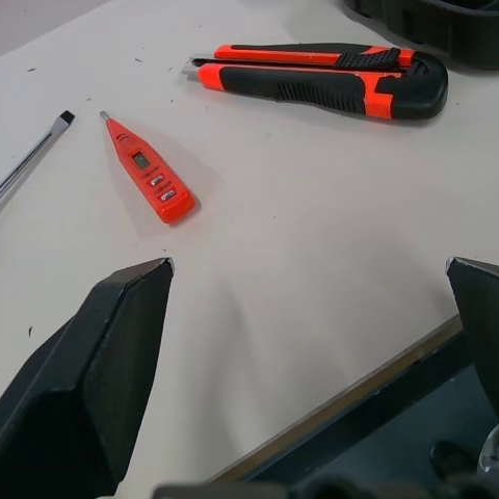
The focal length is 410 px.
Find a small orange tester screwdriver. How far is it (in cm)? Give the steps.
Position in the image: (160, 186)
Endpoints: (130, 175), (157, 153)
Size in the image = √((157 − 130)² + (175 − 153)²) = 35 px
Real size ≈ 1.6 cm
Depth = focal length × real size ÷ size in the image = 410 × 1.6 ÷ 35 = 18.7 cm
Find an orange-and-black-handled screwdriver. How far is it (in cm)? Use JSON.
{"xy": [375, 82], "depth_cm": 17.7}
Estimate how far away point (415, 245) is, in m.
0.143
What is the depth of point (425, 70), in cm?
17.4
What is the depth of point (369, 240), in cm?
14.9
